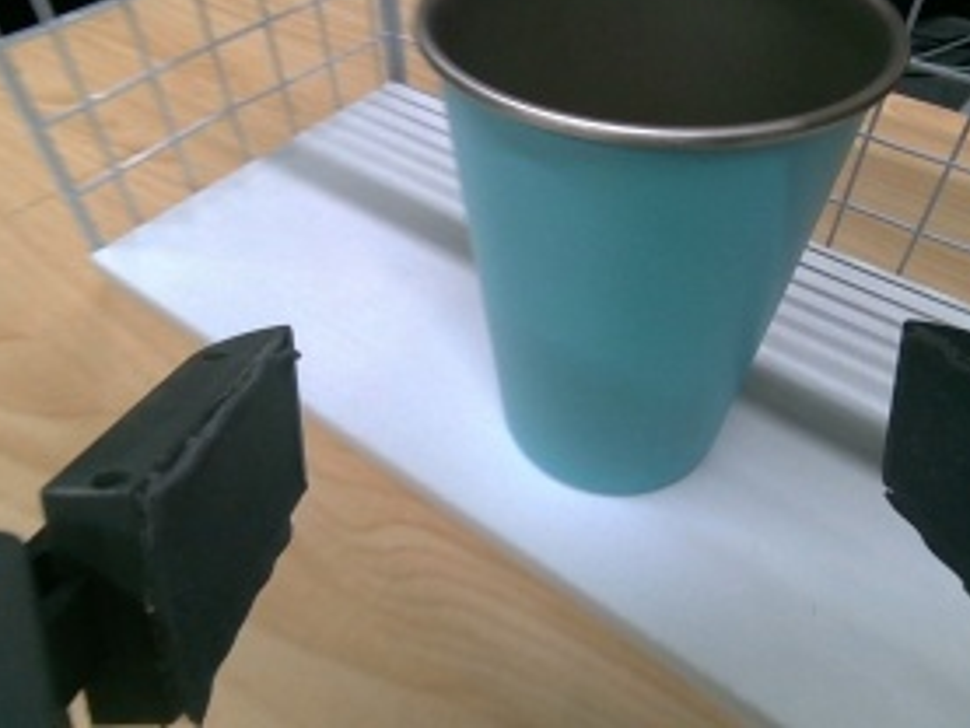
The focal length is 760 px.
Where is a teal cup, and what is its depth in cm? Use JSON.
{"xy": [670, 61], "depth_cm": 17.6}
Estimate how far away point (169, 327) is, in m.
0.265
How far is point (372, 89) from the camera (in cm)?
38.0
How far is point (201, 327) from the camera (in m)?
0.248
